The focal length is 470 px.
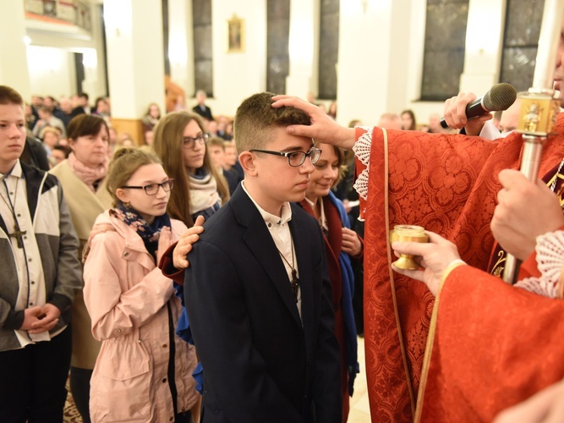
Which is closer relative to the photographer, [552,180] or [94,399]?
[552,180]

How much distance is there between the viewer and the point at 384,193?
1.61 metres

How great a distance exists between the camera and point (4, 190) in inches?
93.0

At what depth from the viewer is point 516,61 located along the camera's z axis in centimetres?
1047

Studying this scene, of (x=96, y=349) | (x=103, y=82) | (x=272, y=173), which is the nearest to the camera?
(x=272, y=173)

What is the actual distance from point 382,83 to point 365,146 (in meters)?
7.64

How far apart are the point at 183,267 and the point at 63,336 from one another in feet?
4.23

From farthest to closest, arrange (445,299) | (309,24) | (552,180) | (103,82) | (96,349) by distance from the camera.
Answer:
(103,82), (309,24), (96,349), (552,180), (445,299)

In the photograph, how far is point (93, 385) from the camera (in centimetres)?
211

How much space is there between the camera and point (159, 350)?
2.15 meters

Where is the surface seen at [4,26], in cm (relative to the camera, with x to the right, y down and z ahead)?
(-672, -448, 1156)

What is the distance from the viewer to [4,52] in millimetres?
11604

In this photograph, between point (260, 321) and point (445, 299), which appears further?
point (260, 321)

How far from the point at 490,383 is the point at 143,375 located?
1536 mm

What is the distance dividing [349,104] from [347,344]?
759 cm

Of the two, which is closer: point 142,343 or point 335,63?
point 142,343

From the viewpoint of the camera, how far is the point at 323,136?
5.50 feet

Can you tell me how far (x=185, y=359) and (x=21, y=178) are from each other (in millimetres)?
1261

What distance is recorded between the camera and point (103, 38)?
19.4 meters

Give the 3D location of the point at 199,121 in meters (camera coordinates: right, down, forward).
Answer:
(-0.52, -0.57, 2.98)

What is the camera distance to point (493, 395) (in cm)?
100

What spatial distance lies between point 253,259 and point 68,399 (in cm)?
238

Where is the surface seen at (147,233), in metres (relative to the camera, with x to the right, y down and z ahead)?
(-0.64, 0.10, 2.26)
